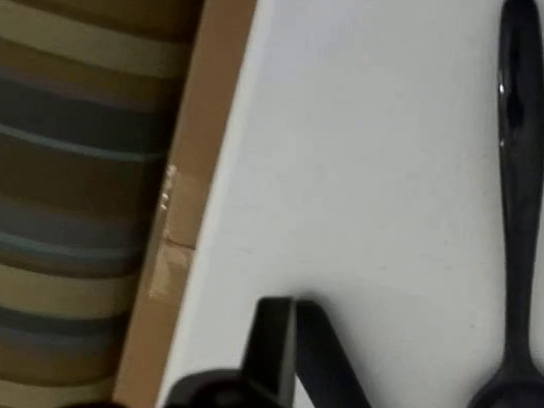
How far apart are the point at (307, 170) and the point at (453, 404) in real space, point to point?

5.3 inches

The point at (429, 389) is how far from the camera?

13.6 inches

nearer the camera? the point at (139, 371) or the point at (308, 226)

the point at (308, 226)

Distance between the point at (429, 389) and the point at (394, 366) please

0.8 inches

How far does the point at (140, 387) lie from the point of view of this shot?

15.4 inches

The point at (394, 366) — depth?

13.5 inches

